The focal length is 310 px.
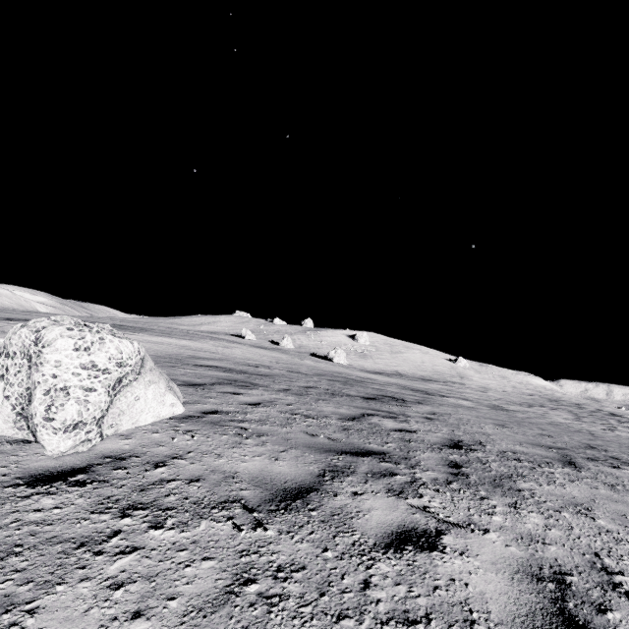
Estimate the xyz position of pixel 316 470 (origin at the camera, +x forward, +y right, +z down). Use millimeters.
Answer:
(3732, 29, 1849)

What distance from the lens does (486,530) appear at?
114 inches

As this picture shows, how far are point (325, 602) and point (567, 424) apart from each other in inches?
812

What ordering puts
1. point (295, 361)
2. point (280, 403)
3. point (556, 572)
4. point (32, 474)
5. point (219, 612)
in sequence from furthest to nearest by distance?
point (295, 361)
point (280, 403)
point (32, 474)
point (556, 572)
point (219, 612)

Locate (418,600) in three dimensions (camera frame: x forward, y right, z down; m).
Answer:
(2.03, 0.67, 1.84)

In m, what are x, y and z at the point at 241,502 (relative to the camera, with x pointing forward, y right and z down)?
(2.89, -0.67, 1.73)

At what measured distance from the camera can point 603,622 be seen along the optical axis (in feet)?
6.60

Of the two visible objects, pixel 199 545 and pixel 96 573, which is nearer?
pixel 96 573

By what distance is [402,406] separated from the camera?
9781mm

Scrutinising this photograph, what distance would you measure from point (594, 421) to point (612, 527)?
28574mm

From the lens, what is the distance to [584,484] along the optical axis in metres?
4.66

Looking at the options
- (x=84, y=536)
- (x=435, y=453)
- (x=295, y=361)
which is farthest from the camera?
(x=295, y=361)

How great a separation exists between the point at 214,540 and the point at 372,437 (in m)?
3.72

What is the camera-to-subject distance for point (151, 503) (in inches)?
107

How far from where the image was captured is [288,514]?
279 centimetres

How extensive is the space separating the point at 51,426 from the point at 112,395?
1.74 feet

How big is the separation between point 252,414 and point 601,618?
16.6 feet

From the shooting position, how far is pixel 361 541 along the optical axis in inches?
100

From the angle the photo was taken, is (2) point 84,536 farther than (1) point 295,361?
No

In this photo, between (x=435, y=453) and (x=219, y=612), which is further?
(x=435, y=453)

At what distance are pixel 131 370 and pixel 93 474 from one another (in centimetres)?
104

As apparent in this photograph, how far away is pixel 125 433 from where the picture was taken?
4156 millimetres

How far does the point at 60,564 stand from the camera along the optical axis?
1.99 m
